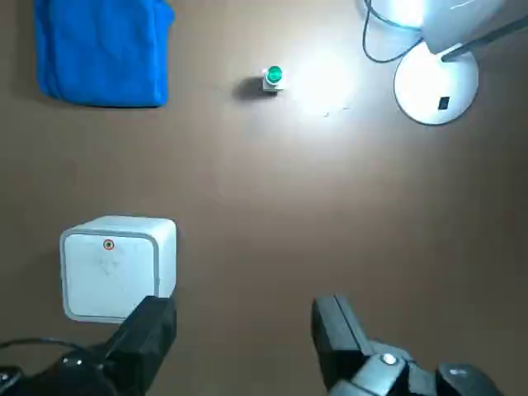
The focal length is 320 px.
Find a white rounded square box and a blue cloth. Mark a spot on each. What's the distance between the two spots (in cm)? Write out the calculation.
White rounded square box: at (118, 259), depth ≈ 47.5 cm
Blue cloth: at (101, 49), depth ≈ 51.0 cm
Offset in the image plane ≈ 33.6 cm
Depth offset = 51.0 − 47.5 = 3.5 cm
Total distance = √(offset in the image plane² + depth offset²) = √(33.6² + 3.5²) = 33.8 cm
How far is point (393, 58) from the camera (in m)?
0.534
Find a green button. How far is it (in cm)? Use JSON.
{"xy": [274, 76], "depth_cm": 46.5}
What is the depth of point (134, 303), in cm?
48.7
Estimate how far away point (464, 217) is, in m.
0.581
